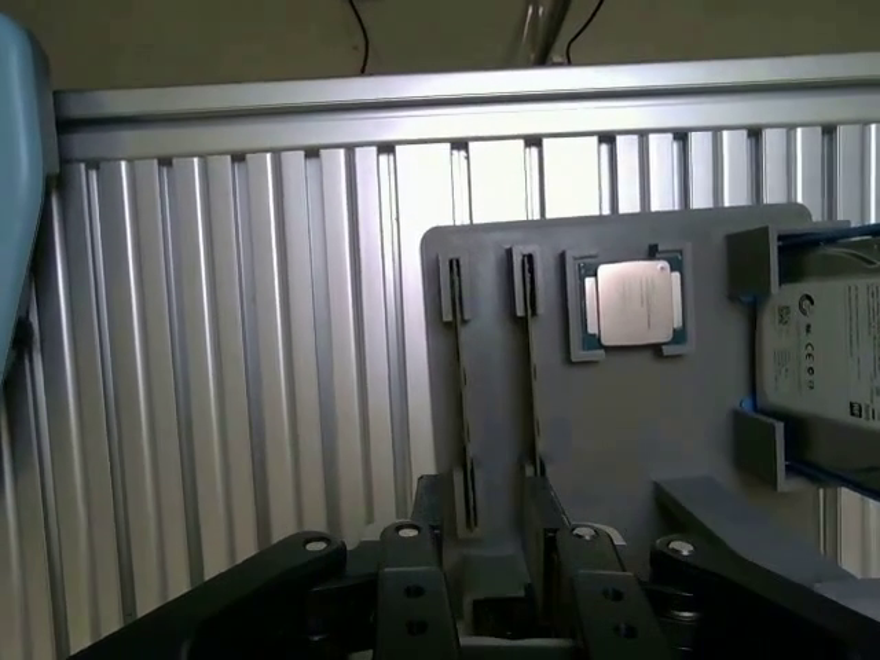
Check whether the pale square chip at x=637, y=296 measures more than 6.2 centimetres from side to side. no
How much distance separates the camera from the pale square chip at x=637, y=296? 27.2 centimetres
